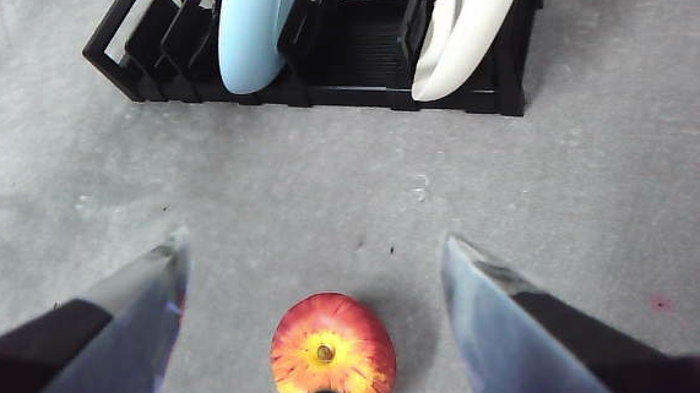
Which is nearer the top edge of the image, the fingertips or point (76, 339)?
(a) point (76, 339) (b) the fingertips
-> b
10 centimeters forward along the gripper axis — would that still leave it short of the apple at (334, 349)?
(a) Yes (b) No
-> a
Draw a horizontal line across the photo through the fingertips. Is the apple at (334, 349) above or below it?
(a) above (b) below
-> b
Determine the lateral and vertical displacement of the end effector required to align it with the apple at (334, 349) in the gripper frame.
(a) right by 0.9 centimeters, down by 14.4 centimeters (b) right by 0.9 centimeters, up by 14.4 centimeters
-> a
